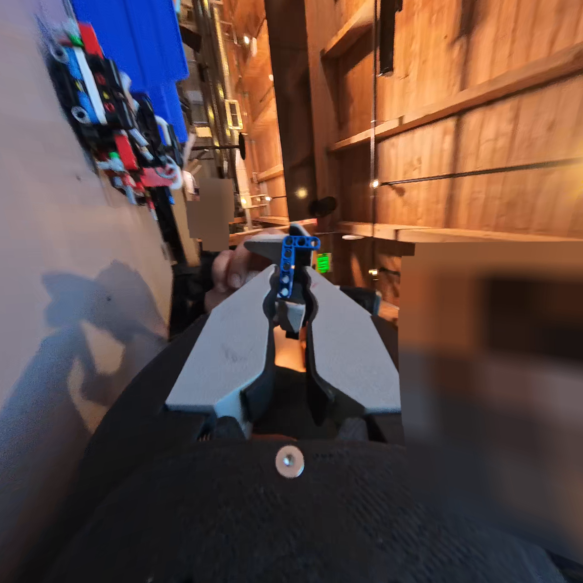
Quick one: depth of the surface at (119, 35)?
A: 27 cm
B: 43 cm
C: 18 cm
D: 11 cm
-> A: 27 cm
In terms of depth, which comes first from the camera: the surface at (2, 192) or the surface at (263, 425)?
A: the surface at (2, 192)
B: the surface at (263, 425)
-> A: the surface at (2, 192)
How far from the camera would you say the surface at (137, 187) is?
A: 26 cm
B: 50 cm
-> A: 26 cm
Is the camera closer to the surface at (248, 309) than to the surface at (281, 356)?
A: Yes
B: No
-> A: Yes
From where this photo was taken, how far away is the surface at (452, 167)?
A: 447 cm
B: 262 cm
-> B: 262 cm
